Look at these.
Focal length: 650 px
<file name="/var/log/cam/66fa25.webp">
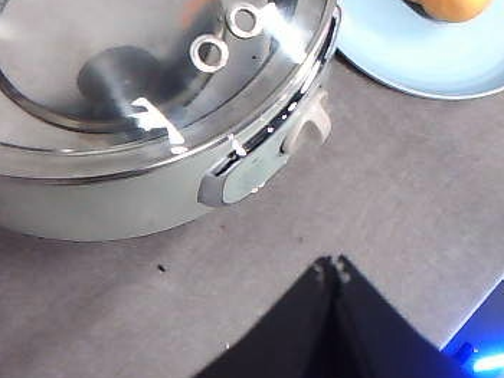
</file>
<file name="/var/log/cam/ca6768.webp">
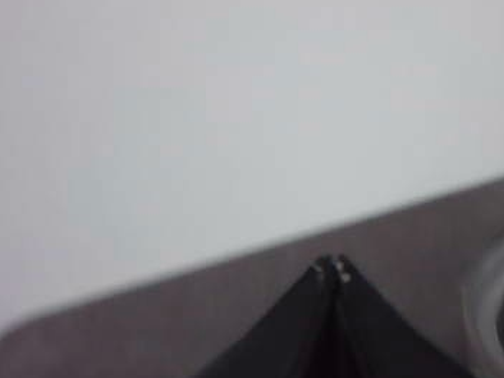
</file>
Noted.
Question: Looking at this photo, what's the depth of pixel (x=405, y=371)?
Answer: Around 8.6 cm

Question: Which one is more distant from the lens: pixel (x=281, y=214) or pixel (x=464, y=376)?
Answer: Pixel (x=281, y=214)

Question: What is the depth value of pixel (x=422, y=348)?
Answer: Around 9.2 cm

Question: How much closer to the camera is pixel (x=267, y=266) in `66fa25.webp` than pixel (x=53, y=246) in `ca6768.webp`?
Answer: 43.3 cm

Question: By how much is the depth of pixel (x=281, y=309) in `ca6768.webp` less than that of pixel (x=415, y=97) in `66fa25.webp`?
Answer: 33.0 cm

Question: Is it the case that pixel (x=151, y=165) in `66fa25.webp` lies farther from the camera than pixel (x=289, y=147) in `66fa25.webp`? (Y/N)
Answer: N

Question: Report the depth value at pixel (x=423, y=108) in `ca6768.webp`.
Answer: Around 79.7 cm

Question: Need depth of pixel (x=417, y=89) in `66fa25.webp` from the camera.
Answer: Around 42.5 cm

